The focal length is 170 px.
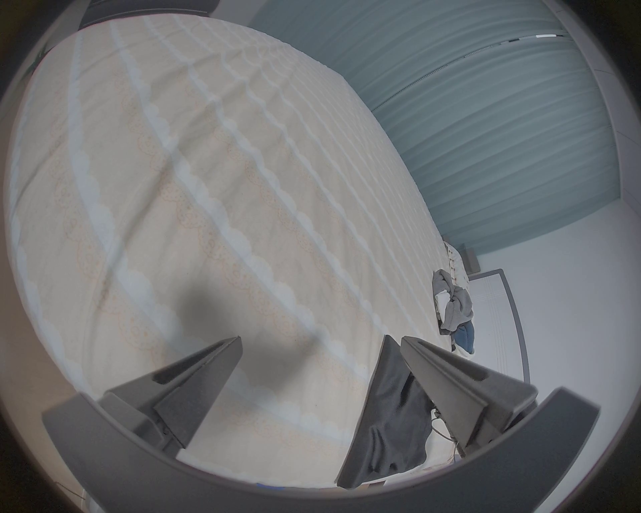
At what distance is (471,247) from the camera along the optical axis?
142.5 centimetres

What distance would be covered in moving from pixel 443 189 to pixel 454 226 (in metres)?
0.396

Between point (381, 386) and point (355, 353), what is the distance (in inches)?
2.74

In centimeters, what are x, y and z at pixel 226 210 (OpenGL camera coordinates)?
(-7.5, 3.7, -12.7)

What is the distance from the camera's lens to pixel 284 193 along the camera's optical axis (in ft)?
0.576

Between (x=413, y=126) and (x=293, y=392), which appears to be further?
(x=413, y=126)

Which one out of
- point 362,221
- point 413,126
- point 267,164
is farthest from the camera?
point 413,126

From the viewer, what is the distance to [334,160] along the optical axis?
27.8 cm

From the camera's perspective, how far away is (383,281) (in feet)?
0.902

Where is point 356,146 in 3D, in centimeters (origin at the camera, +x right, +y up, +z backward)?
(9.2, 27.9, -38.7)

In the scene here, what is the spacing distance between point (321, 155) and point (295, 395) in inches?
12.11

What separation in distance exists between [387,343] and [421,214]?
0.749 m

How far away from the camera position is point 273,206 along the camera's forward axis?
0.531ft

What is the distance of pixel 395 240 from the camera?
36.9 cm

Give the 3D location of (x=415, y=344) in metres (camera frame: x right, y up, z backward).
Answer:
(0.049, -0.045, -0.076)

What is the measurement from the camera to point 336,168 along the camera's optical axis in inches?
10.82

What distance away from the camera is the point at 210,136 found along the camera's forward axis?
12.8 cm

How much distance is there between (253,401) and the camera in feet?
0.317

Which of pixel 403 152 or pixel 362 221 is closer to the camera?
pixel 362 221

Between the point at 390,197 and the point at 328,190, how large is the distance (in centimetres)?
28.6

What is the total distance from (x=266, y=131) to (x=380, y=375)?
34.7cm

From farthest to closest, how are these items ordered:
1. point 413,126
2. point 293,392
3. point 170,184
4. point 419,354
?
point 413,126, point 293,392, point 170,184, point 419,354
